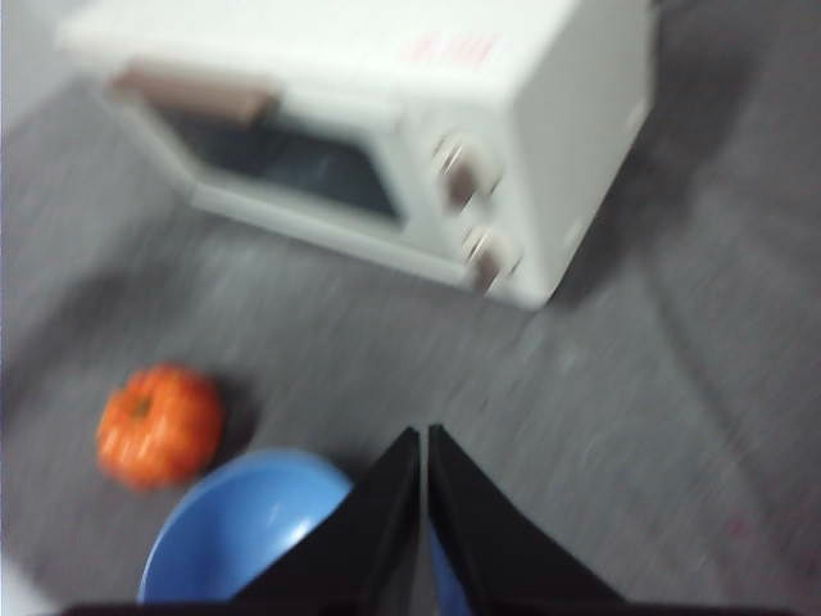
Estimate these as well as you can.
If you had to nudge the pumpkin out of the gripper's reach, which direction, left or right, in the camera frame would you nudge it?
left
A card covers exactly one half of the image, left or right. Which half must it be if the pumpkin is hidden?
left
